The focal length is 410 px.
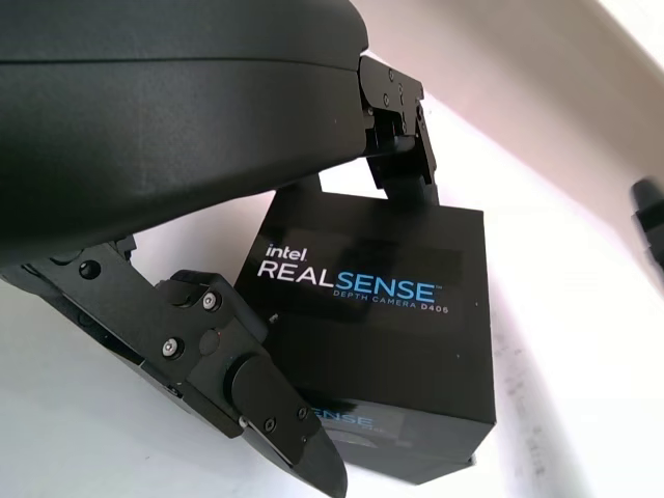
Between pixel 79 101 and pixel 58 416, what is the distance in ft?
0.432

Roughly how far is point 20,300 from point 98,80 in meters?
0.141

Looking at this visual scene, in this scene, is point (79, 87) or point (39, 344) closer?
point (79, 87)

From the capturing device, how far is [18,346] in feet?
0.466

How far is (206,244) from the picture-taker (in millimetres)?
212

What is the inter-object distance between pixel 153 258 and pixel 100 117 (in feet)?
0.504

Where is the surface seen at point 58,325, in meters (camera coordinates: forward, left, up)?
(0.153, 0.103, -0.030)

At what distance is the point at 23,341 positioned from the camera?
143 millimetres

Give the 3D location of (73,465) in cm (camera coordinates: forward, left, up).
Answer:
(13.0, 8.3, -7.1)

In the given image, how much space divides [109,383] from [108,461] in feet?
0.087

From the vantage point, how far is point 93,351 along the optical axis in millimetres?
154

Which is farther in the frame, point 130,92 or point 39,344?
point 39,344

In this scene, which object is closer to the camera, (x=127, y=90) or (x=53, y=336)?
(x=127, y=90)

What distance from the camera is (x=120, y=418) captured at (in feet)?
0.475

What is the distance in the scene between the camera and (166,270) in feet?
0.626

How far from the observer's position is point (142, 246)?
190mm

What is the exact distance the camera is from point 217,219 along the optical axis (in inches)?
8.83

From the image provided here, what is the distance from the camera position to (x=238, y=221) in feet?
0.761

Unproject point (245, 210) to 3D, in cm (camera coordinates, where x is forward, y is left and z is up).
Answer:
(23.9, 5.0, 2.1)

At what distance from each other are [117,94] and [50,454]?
13.3cm

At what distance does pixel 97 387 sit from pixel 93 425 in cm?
1.3
